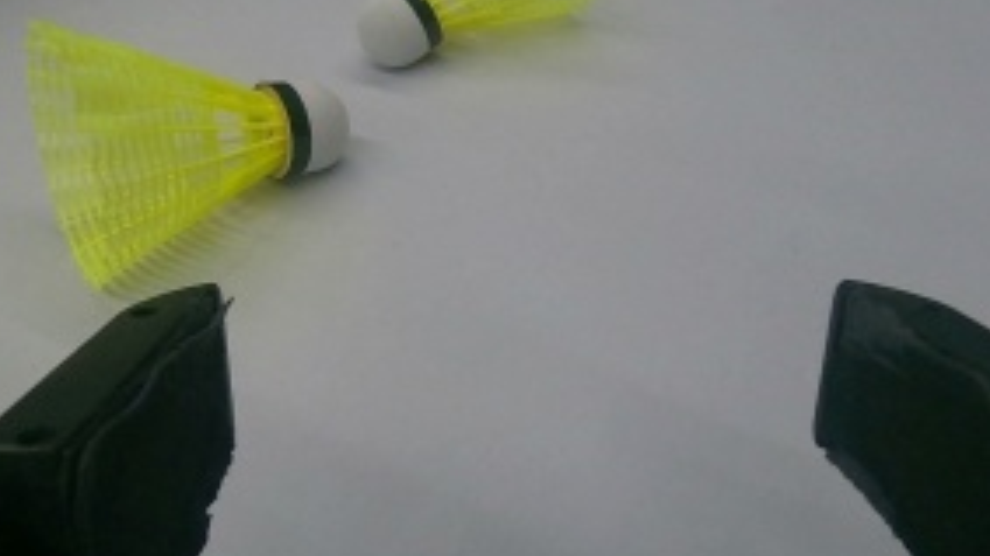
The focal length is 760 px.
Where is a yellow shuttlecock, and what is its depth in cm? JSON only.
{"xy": [166, 138], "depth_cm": 18.7}
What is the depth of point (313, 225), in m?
0.209
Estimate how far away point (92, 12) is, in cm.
31.8
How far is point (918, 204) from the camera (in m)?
0.205
